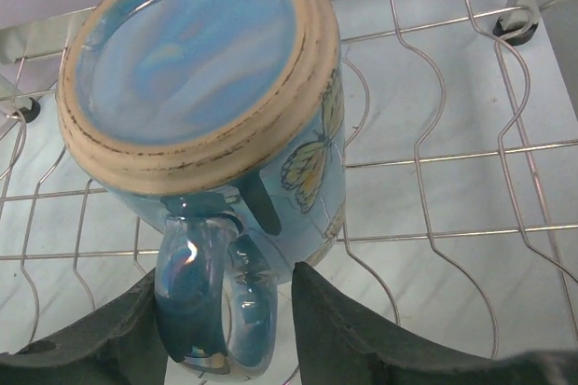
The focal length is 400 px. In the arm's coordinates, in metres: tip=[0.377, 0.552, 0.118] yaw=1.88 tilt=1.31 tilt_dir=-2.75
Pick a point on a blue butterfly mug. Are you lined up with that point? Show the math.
Blue butterfly mug: at (199, 98)
Going straight down, the gripper lands at: (233, 269)
Gap right in the picture ≈ 0.010 m, ignoring height (the point only appears left of the landing spot because of the viewpoint)
Gap up in the picture ≈ 0.023 m
Picture right, in the arm's axes = (cos(yaw), sin(yaw)) = (cos(1.88), sin(1.88)) = (-0.304, 0.953)
Picture up, in the arm's axes = (-sin(yaw), cos(yaw)) = (-0.953, -0.304)
Move = gap right × picture right + gap up × picture up = 0.010 × (-0.304, 0.953) + 0.023 × (-0.953, -0.304) = (-0.025, 0.003) m
Goal = tip + move = (0.377, 0.552) + (-0.025, 0.003) = (0.352, 0.555) m
Length of the move = √((-0.025)² + 0.003²) = 0.025 m
Lined up (within 0.02 m)? 0.025 ≥ 0.02, so no
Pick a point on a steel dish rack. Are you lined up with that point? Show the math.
Steel dish rack: at (479, 252)
Going straight down, the gripper lands at: (233, 269)
Gap right in the picture ≈ 0.111 m
Gap up in the picture ≈ 0.030 m
Picture right, in the arm's axes = (cos(yaw), sin(yaw)) = (cos(1.88), sin(1.88)) = (-0.304, 0.953)
Picture up, in the arm's axes = (-sin(yaw), cos(yaw)) = (-0.953, -0.304)
Move = gap right × picture right + gap up × picture up = 0.111 × (-0.304, 0.953) + 0.030 × (-0.953, -0.304) = (-0.062, 0.097) m
Goal = tip + move = (0.377, 0.552) + (-0.062, 0.097) = (0.315, 0.649) m
Length of the move = √((-0.062)² + 0.097²) = 0.115 m
Lined up (within 0.02 m)? 0.115 ≥ 0.02, so no
